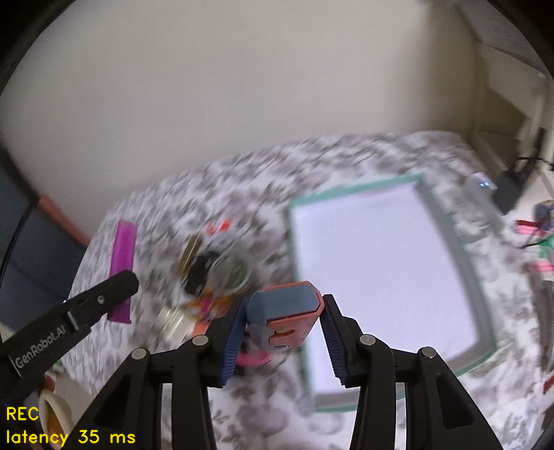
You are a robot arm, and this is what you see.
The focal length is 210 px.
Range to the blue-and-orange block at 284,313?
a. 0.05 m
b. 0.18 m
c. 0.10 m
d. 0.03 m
c
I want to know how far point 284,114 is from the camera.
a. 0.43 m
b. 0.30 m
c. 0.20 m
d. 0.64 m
a
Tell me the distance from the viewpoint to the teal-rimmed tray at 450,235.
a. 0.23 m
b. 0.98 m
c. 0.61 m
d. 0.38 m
a
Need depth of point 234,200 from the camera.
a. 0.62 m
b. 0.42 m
b
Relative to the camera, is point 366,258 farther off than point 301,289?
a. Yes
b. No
a
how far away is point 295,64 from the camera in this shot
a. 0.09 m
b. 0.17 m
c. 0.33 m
c
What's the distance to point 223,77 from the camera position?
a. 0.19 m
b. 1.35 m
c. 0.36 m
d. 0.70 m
c
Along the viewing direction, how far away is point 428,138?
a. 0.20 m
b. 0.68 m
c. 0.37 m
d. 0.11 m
c
